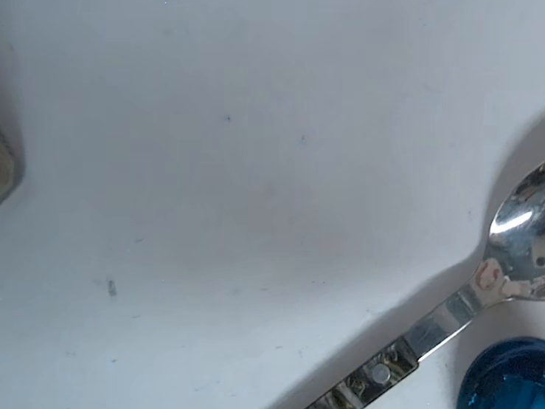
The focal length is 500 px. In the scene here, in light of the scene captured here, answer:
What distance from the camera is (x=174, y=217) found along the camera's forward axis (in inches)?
7.92

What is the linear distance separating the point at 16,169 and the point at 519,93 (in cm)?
18.2

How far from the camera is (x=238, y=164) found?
194mm

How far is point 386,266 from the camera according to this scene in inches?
6.82

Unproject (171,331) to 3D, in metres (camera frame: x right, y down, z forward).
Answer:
(-0.035, 0.044, 0.199)

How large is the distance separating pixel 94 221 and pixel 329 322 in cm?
9.2

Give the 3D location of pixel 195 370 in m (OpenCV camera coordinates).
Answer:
(-0.027, 0.058, 0.195)

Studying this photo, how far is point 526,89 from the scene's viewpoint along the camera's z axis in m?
0.160

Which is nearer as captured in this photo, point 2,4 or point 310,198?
point 310,198

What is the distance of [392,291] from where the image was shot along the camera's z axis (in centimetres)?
17.2

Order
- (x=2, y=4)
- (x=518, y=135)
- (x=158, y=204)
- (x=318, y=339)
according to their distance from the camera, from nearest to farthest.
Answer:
(x=518, y=135) → (x=318, y=339) → (x=158, y=204) → (x=2, y=4)

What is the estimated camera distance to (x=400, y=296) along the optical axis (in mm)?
171

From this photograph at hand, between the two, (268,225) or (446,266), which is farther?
(268,225)

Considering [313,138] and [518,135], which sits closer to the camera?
[518,135]

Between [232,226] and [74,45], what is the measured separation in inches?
3.21

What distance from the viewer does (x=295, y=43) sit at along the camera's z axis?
0.622ft

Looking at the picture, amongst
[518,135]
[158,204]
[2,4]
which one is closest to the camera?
[518,135]

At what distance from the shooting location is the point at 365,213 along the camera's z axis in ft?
0.581

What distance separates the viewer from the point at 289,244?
18.6cm

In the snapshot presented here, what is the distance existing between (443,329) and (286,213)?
6.8 cm

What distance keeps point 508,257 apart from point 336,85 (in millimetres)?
82

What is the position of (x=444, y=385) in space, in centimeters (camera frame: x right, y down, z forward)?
(5.9, 6.0, 16.3)

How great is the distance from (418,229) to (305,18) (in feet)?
0.258
